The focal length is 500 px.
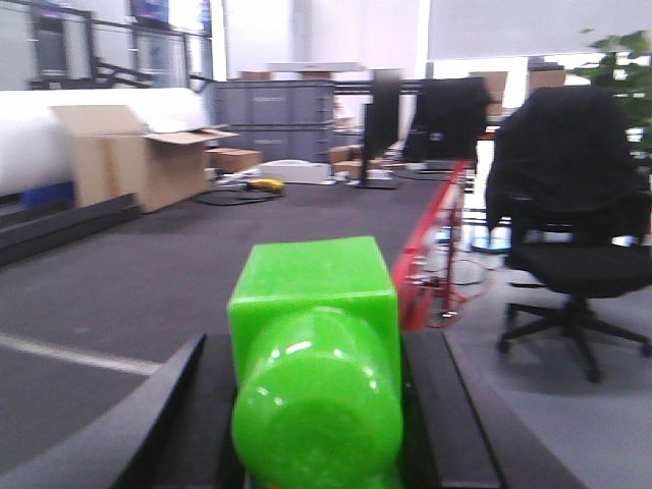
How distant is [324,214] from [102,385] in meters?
0.944

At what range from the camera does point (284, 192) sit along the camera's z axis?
6.579 feet

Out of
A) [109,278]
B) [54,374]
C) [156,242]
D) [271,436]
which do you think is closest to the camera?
[271,436]

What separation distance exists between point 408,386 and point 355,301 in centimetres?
1.9

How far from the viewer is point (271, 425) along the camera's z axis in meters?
0.081

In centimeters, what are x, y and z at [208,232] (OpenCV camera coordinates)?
(-29.4, 3.3, 139.5)

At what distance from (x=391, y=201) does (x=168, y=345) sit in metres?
1.110

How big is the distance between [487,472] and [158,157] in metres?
1.699

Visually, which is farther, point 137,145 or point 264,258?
point 137,145

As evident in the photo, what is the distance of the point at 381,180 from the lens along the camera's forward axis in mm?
2202

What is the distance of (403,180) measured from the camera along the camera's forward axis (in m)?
2.224

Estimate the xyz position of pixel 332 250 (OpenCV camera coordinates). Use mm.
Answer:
(4, 7, 123)

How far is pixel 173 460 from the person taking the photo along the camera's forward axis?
0.082 meters

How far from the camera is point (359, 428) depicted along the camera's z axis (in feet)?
0.267

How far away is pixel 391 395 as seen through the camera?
8.6cm

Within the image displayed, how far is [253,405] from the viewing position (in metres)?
0.083

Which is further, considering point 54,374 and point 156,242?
point 156,242

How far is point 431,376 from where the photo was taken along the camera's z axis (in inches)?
3.80

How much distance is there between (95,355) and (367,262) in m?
0.790

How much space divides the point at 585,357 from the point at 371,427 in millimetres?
2604

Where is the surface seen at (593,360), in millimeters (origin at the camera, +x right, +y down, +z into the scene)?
(1243, 621, 2266)

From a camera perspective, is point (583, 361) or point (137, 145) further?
point (583, 361)

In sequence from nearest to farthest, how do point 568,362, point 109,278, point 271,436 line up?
point 271,436 < point 109,278 < point 568,362
